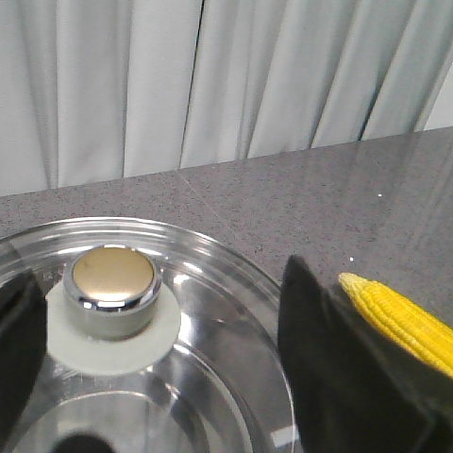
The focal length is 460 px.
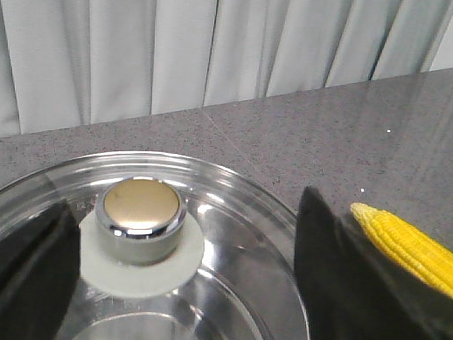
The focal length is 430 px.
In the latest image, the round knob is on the left.
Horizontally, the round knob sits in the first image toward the left.
